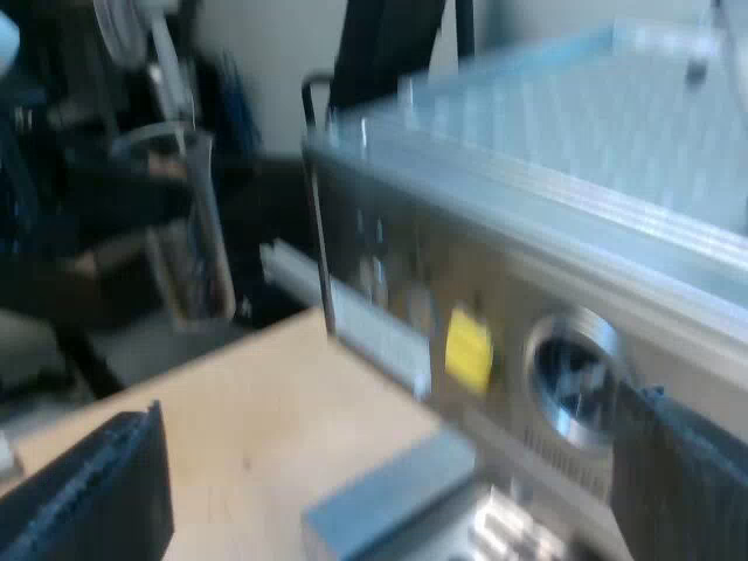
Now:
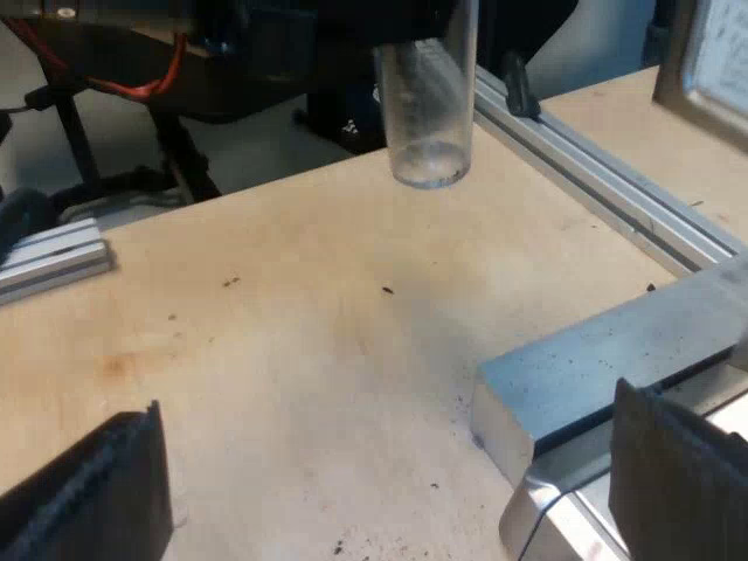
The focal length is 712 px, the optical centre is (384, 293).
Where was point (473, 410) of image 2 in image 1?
[307, 546]
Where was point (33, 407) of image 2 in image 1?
out of view
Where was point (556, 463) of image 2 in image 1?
out of view
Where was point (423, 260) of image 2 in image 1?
[276, 433]
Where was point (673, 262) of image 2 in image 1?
hidden
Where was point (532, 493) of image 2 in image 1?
out of view
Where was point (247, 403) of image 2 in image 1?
out of view
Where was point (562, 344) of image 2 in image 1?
[364, 485]
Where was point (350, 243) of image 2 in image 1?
[218, 428]
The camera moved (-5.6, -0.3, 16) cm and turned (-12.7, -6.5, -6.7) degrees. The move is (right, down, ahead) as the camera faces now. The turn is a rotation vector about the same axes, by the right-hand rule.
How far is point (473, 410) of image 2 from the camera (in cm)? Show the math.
In image 1: (307, 546)
Lens distortion: small
Without the rotation = (307, 546) rotated by (12.7, 6.5, 6.7) degrees = (372, 372)
Disparity in x = 372 - 473 = -101 px
Pixels from centre = 372 - 384 = -12 px
Depth = (focal length × move right - pixels from centre × move ahead) / disparity = (712 × (-5.6) - (-12) × 16) / (-101) = (-3987.2 - (-192)) / (-101) = -3795.2 / (-101) = 37.6 cm
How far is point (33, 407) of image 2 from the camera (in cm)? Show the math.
In image 1: out of view, so can't triangulate
Depth by eye ≈ 41.0 cm
